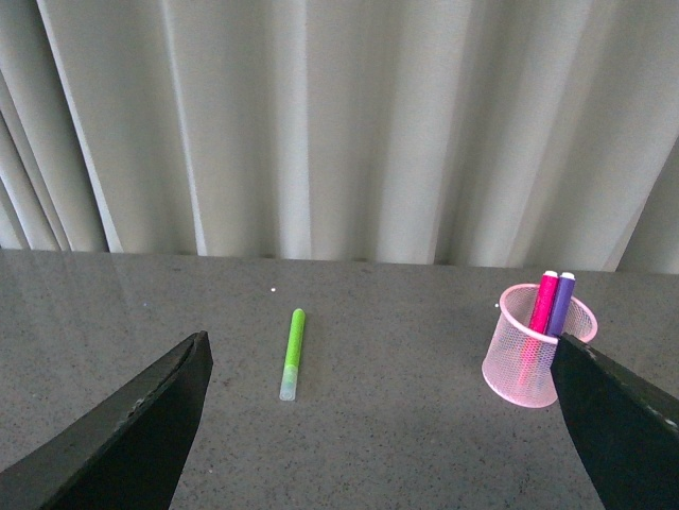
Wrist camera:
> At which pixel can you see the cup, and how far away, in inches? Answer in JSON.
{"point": [527, 356], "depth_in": 15.8}
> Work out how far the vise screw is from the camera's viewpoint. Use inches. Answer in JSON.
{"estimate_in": null}
